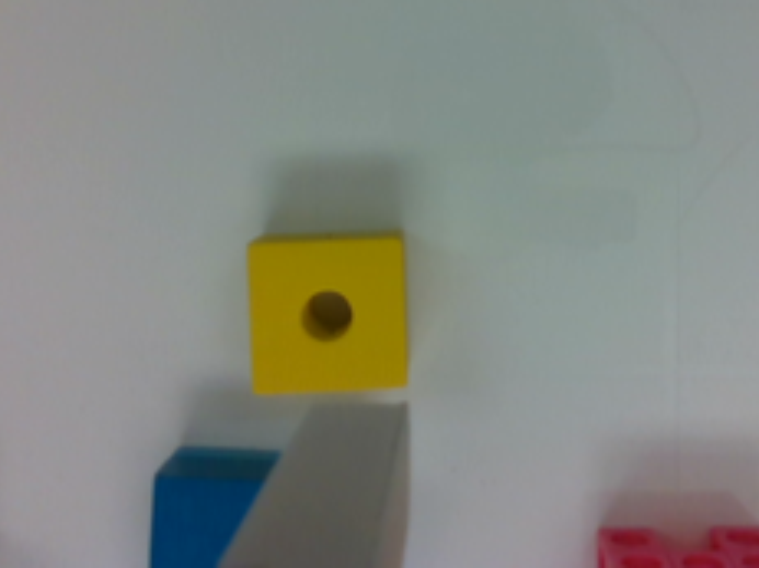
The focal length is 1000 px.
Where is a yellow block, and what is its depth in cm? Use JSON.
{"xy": [326, 297], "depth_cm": 34.1}
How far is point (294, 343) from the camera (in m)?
0.33
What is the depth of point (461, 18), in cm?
35.4
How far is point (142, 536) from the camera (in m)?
0.36
